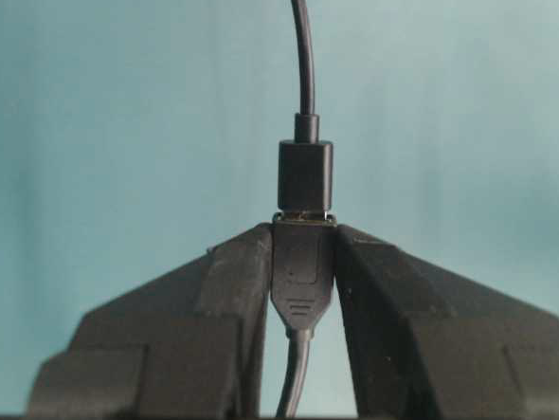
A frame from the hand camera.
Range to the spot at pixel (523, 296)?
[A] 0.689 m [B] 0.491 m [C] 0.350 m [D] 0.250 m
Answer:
C
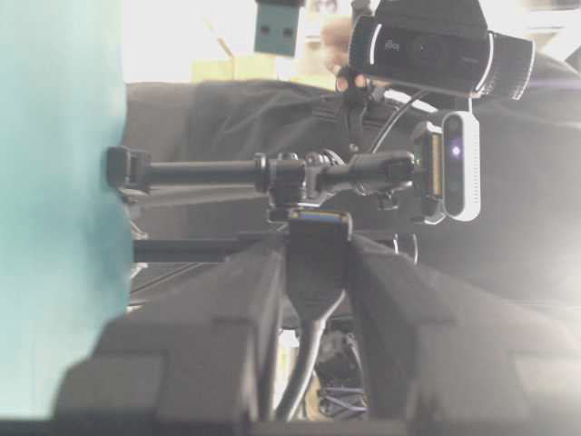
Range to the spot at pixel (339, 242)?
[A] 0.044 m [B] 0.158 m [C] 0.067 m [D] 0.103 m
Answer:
B
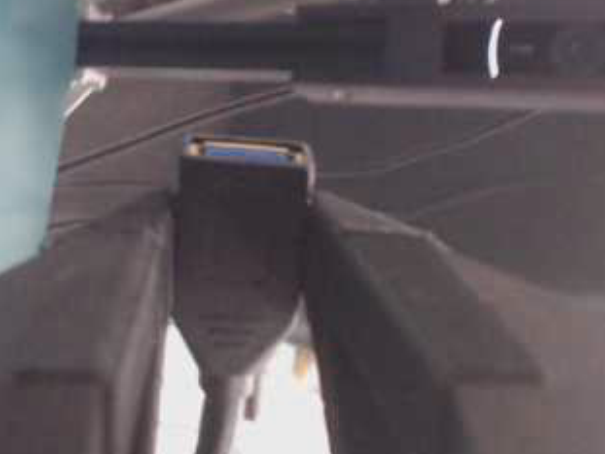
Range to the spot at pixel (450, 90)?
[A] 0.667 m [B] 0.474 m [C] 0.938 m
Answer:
B
